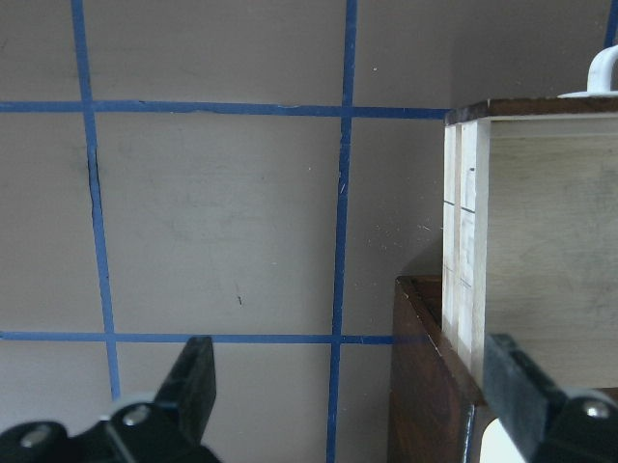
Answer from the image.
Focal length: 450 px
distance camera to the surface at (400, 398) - 45.2 centimetres
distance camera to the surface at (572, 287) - 34.0 centimetres
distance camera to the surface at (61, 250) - 45.0 centimetres
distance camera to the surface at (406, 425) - 42.9 centimetres
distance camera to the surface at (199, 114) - 42.0 centimetres
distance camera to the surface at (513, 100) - 24.9 centimetres
